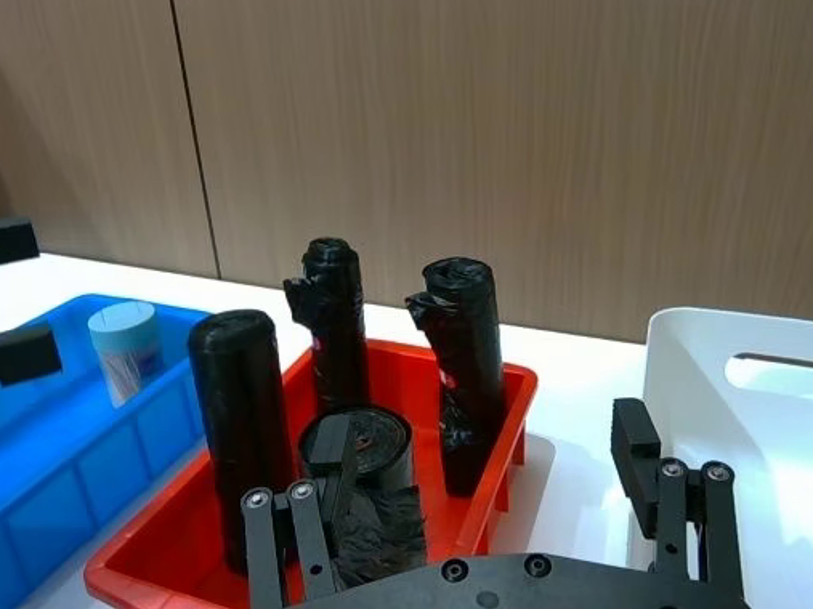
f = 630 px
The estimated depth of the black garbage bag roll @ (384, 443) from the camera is 0.248 m.
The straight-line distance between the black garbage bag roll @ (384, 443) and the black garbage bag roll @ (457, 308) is 0.140 m.
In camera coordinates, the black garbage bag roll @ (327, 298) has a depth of 0.429 m.
